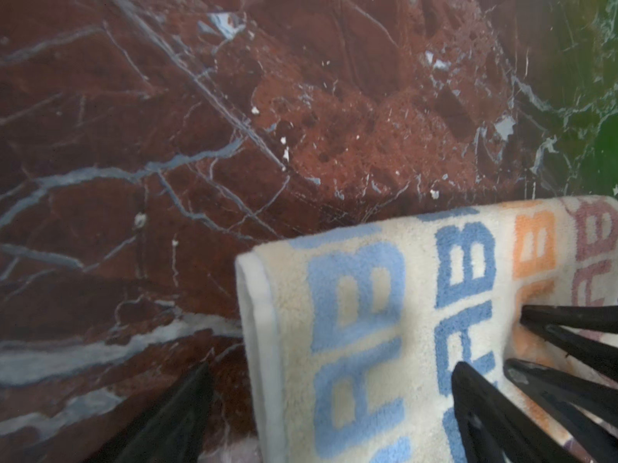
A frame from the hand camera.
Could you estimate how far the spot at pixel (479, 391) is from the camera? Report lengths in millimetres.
72mm
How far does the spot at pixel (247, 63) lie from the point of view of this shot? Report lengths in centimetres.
11.0cm
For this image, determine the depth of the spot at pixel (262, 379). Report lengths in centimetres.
8.1cm
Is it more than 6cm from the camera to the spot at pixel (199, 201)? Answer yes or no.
Yes
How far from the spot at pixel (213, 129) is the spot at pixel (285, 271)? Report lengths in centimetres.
6.2cm
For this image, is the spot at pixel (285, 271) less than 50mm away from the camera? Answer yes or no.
No
